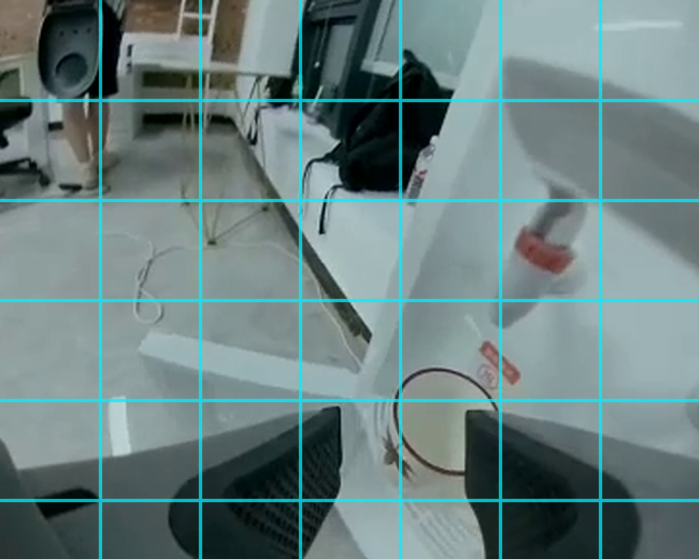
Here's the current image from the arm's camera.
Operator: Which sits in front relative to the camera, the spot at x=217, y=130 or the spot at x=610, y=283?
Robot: The spot at x=610, y=283
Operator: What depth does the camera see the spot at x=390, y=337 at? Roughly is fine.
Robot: Approx. 267 mm
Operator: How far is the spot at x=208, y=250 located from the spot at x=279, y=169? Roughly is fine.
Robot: Approx. 605 mm
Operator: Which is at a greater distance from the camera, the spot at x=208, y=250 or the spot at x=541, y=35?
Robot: The spot at x=208, y=250
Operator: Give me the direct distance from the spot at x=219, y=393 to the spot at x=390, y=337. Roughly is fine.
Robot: Approx. 281 mm
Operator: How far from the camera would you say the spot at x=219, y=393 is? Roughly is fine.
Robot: Approx. 396 mm
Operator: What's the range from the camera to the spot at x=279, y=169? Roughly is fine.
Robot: Approx. 1542 mm
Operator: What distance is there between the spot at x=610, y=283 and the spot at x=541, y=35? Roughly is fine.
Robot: Approx. 137 mm
